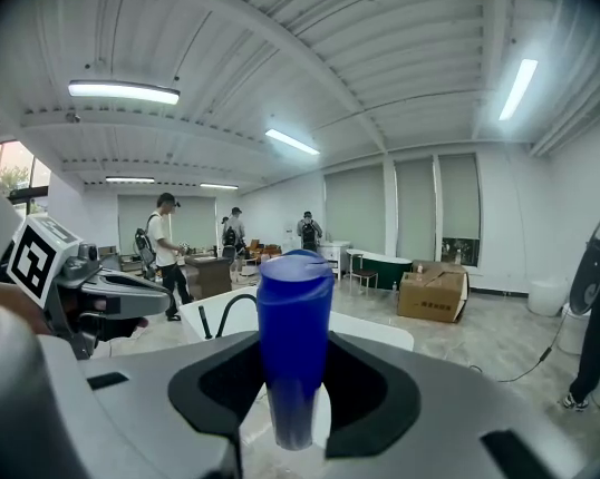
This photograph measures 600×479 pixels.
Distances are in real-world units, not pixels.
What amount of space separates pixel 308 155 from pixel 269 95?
2158 mm

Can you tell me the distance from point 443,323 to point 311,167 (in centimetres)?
419.7

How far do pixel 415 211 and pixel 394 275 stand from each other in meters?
1.46

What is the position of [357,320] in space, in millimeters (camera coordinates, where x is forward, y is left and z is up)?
(978, -371, -519)

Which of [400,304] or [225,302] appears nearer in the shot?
[225,302]

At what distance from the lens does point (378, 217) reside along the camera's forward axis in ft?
11.70

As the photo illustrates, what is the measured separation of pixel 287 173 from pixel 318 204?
1392mm

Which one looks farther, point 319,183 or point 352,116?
point 319,183

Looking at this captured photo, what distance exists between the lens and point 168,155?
2.94 m

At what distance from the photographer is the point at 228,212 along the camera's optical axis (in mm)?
5379

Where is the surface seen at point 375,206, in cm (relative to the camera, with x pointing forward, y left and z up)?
(359.9, -170.5, 75.8)

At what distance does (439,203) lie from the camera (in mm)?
2661

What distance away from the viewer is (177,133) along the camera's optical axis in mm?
2034

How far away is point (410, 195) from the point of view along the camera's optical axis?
3097 mm

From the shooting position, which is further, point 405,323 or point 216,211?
point 216,211

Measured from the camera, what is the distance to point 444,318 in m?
1.56

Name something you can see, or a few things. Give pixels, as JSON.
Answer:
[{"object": "bottle", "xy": [293, 313]}]

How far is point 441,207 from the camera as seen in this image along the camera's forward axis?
265.3 centimetres
